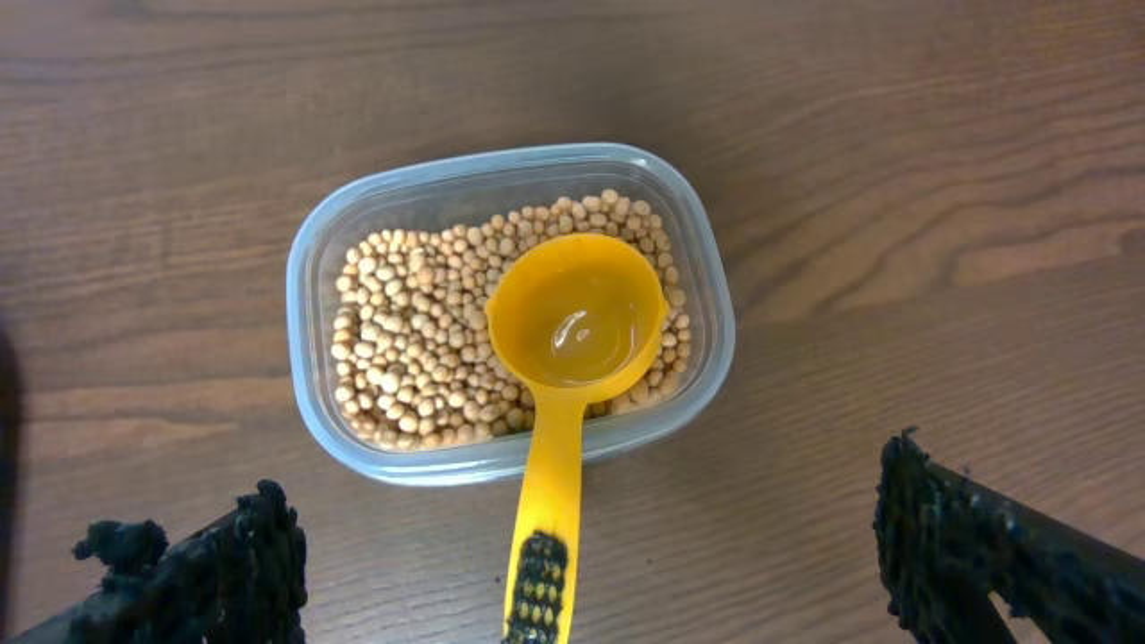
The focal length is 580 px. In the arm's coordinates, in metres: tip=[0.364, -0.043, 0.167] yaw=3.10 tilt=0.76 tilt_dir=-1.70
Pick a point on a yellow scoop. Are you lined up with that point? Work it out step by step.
Yellow scoop: pixel (578, 306)
Spot straight below the gripper: (545, 523)
Error right in the picture ≈ 0.014 m
Error up in the picture ≈ 0.083 m
Picture right, in the arm's axes = (cos(yaw), sin(yaw)) = (cos(3.10), sin(3.10)) = (-0.999, 0.042)
Picture up, in the arm's axes = (-sin(yaw), cos(yaw)) = (-0.042, -0.999)
Move = error right × picture right + error up × picture up = 0.014 × (-0.999, 0.042) + 0.083 × (-0.042, -0.999) = (-0.017, -0.082) m
Goal = tip + move = (0.364, -0.043) + (-0.017, -0.082) = (0.347, -0.125) m
Length of the move = √((-0.017)² + (-0.082)²) = 0.084 m
Lined up (within 0.02 m)? 0.084 ≥ 0.02, so no
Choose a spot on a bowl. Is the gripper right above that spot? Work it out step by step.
Bowl: pixel (442, 194)
Spot straight below the gripper: (545, 523)
Error right in the picture ≈ -0.042 m
Error up in the picture ≈ 0.124 m
Picture right, in the arm's axes = (cos(yaw), sin(yaw)) = (cos(3.10), sin(3.10)) = (-0.999, 0.042)
Picture up, in the arm's axes = (-sin(yaw), cos(yaw)) = (-0.042, -0.999)
Move = error right × picture right + error up × picture up = -0.042 × (-0.999, 0.042) + 0.124 × (-0.042, -0.999) = (0.037, -0.126) m
Goal = tip + move = (0.364, -0.043) + (0.037, -0.126) = (0.401, -0.169) m
Length of the move = √(0.037² + (-0.126)²) = 0.131 m
Lined up (within 0.02 m)? 0.131 ≥ 0.02, so no
